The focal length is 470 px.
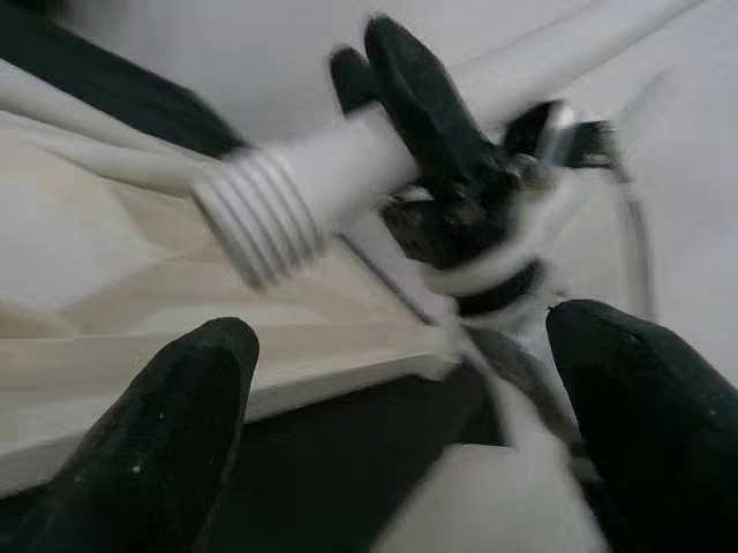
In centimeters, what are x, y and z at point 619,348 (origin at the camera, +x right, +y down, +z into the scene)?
(4.0, 1.1, 7.6)

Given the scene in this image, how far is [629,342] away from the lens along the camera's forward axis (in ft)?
0.245

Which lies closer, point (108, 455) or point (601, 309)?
point (108, 455)

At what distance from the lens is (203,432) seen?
0.072 metres

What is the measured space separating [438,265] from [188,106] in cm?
78.9

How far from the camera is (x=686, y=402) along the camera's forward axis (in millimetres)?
64

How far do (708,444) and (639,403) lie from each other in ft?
0.036

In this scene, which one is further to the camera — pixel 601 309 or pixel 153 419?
pixel 601 309

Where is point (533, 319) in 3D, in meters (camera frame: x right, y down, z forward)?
(0.078, 0.020, 0.231)

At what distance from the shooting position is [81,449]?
6.2cm

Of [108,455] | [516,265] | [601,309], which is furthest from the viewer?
[516,265]

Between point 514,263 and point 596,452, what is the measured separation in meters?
0.137

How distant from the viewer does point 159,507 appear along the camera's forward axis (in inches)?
2.37

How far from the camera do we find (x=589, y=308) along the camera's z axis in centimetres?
9.2

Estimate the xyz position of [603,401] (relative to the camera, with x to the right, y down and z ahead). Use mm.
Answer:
(38, 20, 79)

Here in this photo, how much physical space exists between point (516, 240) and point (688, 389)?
148 millimetres

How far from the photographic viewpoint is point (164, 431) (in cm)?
6.3

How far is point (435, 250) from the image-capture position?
0.209 metres

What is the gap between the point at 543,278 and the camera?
230mm

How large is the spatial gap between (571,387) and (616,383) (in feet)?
0.052

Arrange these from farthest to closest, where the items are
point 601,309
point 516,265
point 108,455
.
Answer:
point 516,265, point 601,309, point 108,455

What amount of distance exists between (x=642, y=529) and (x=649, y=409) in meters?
0.018
